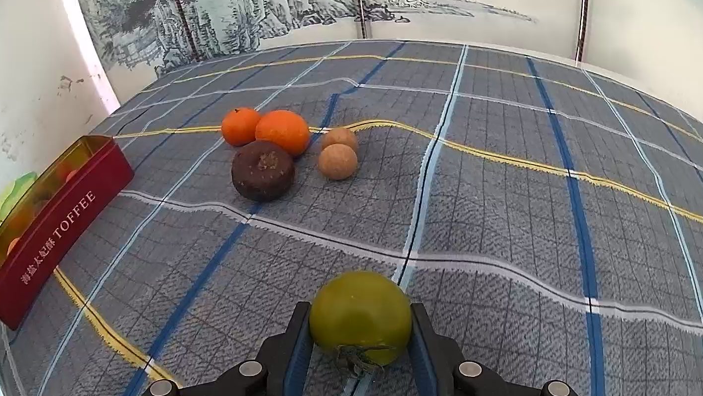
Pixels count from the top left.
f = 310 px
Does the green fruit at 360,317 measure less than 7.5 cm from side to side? Yes.
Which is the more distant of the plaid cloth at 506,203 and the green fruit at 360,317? Out of the plaid cloth at 506,203 and the green fruit at 360,317, the one further from the camera is the plaid cloth.
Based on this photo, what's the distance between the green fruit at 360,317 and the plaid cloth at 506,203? The direct distance between the green fruit at 360,317 and the plaid cloth at 506,203 works out to 12.4 cm.
